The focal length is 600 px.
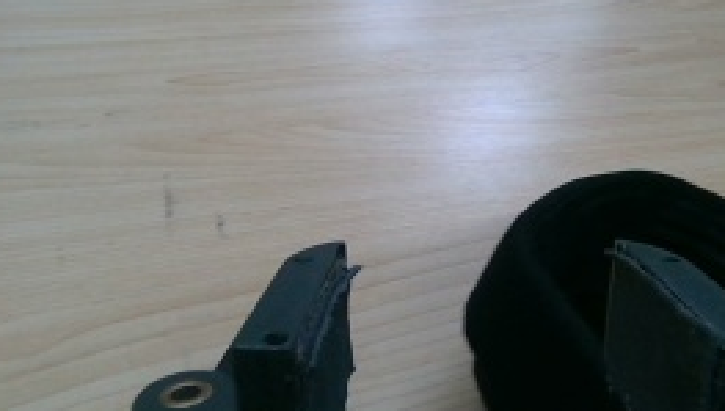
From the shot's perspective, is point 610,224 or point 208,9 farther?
point 208,9

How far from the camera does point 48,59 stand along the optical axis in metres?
0.35

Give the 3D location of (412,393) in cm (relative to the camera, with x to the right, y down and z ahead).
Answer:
(1.8, 6.9, 21.5)

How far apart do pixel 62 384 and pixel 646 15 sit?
19.00 inches

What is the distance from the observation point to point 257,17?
0.41 meters

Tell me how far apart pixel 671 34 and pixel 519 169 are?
0.24 m

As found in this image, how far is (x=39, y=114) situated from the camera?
317 millimetres

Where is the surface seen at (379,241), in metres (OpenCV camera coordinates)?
(0.008, 0.017, 0.272)

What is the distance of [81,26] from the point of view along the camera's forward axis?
38.2 cm

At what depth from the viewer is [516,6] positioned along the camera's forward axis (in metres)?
0.47

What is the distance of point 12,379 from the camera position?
210 millimetres

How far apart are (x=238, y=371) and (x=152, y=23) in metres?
0.36

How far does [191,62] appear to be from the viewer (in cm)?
36.6

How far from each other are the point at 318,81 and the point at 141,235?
0.15 meters

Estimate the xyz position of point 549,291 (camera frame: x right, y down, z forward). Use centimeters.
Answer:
(5.1, 2.3, 15.6)

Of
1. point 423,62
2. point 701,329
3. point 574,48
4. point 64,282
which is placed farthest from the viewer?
point 574,48

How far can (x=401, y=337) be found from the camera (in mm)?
234

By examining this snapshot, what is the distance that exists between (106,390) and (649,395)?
0.608ft

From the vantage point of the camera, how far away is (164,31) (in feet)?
1.27

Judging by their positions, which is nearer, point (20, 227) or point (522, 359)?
point (522, 359)

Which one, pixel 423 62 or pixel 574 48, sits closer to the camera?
pixel 423 62

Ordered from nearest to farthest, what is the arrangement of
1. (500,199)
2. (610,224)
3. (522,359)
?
(522,359), (610,224), (500,199)

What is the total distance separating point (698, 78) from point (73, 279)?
1.344 ft
